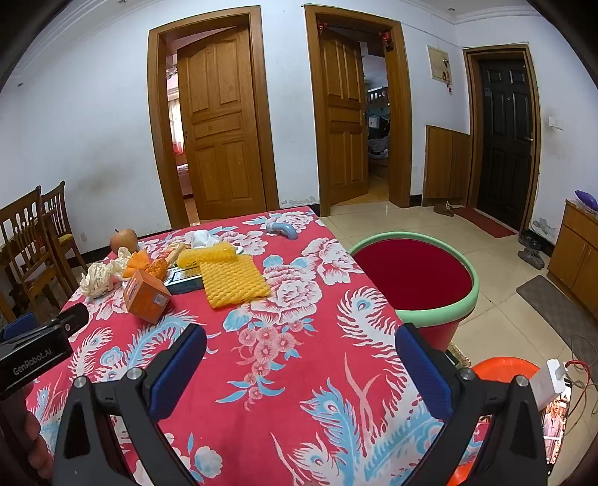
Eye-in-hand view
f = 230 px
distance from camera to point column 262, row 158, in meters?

1.78

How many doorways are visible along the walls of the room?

There are three doorways visible along the walls.

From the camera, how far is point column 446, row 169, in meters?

2.00

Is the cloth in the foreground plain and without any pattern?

No, the cloth is decorated with flowers and feather-like designs.

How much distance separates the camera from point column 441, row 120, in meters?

1.73

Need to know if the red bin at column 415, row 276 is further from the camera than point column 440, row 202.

no

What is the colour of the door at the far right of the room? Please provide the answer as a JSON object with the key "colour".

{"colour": "black"}

